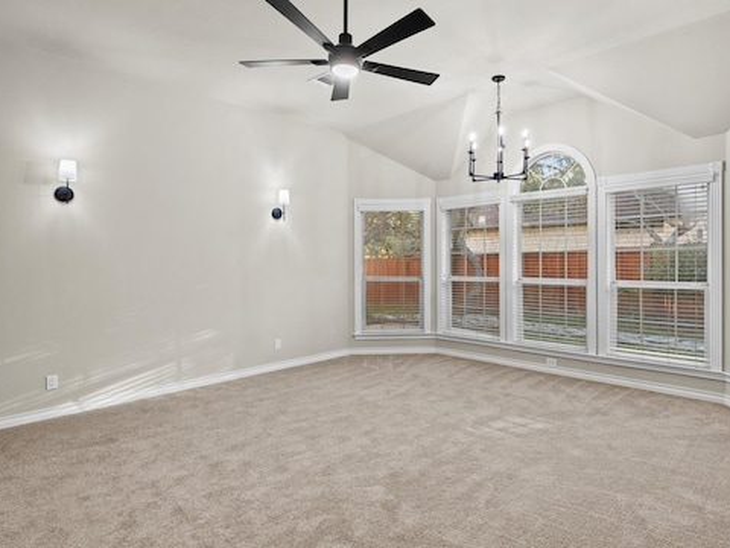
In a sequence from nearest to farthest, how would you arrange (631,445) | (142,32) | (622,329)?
(631,445), (142,32), (622,329)

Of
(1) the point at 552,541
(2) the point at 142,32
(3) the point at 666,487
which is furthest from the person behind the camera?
(2) the point at 142,32

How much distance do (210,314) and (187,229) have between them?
933mm

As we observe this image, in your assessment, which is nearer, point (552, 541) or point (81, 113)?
point (552, 541)

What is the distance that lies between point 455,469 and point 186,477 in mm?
1638

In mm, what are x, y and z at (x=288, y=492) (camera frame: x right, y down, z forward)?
(-422, 1228, 2702)

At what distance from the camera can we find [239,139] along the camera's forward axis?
5.42 metres

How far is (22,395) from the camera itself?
4.10 meters

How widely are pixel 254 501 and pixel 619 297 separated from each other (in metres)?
4.08

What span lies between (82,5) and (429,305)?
4.75 m

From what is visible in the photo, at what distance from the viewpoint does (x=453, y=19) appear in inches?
135

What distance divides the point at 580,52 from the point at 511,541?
12.2 ft

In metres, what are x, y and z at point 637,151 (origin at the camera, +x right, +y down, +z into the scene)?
(2.76, -1.23, 4.56)

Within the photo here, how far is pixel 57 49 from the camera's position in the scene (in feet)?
13.5

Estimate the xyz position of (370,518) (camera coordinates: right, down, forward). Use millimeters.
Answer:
(35, 1236, 2398)

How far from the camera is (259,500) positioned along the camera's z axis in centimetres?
263

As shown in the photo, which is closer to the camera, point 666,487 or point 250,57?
point 666,487

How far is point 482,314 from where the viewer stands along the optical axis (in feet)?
19.9

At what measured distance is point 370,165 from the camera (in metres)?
6.45

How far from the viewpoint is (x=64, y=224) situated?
430 cm

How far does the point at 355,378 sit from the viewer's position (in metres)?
5.22

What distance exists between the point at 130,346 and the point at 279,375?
61.3 inches

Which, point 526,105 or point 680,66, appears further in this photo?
point 526,105
